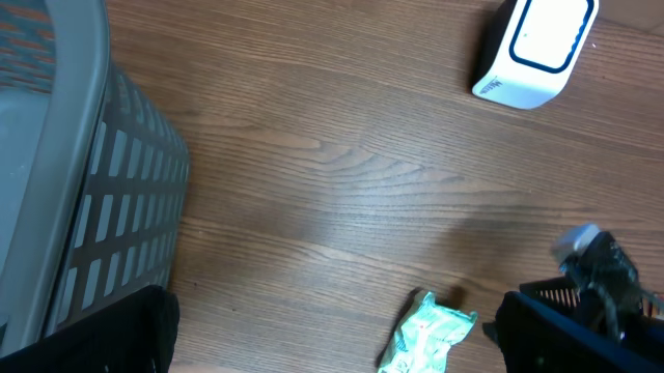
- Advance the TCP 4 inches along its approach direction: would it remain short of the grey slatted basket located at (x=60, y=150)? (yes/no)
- no
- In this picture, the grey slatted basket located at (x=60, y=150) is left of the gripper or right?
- left
